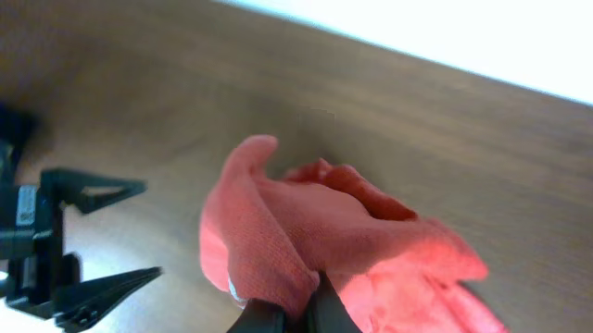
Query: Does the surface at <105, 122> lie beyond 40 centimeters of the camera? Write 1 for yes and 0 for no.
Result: 1
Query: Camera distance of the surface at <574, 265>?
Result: The camera is 39.1 centimeters from the surface at <574, 265>.
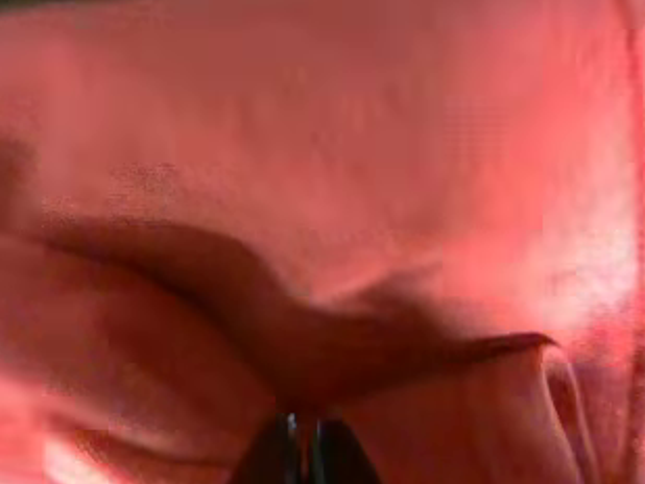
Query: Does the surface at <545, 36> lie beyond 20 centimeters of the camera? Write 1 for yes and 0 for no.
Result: 0
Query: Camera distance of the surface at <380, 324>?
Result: The camera is 11.8 centimeters from the surface at <380, 324>.
